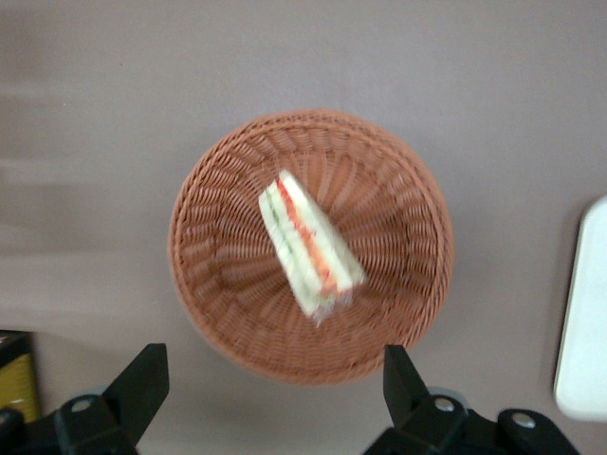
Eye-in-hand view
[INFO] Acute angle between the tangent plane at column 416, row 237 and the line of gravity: 28°
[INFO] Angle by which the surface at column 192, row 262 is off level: 59°
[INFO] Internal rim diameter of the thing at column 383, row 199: 10.8 in
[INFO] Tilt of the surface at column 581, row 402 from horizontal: 3°
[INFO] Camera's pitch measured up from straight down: 12°
